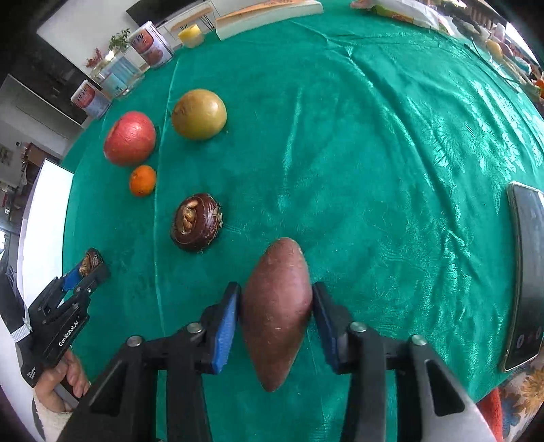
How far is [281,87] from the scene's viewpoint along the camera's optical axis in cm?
17.6

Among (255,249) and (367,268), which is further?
(255,249)

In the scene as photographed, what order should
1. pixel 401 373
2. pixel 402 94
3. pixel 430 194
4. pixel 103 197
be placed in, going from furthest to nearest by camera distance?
pixel 103 197 > pixel 402 94 > pixel 430 194 > pixel 401 373

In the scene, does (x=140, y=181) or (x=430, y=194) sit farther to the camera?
(x=140, y=181)

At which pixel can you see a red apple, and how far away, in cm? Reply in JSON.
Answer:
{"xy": [130, 138], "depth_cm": 16.6}

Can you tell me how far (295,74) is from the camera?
0.580 ft

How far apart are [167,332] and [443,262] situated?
0.219 metres

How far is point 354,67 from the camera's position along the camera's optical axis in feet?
0.529

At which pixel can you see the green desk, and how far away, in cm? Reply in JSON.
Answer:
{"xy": [374, 153], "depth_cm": 13.6}

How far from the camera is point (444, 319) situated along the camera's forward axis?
9.7cm

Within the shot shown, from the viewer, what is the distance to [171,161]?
19.1 cm

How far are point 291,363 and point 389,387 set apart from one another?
0.074 m

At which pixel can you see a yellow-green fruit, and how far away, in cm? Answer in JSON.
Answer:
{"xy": [199, 114], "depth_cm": 14.9}

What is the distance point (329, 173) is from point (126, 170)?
0.820 ft

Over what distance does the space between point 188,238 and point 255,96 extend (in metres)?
0.156

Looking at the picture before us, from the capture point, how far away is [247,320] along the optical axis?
0.347 ft

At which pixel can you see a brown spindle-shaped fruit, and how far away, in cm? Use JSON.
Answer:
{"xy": [277, 313], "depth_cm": 9.9}

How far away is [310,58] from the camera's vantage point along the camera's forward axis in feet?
0.590

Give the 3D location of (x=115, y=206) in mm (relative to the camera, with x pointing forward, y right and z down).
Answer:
(207, -201, -35)

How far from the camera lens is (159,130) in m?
0.215

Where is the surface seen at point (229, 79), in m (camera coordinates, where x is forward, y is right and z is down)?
(0.203, -0.056, -0.190)
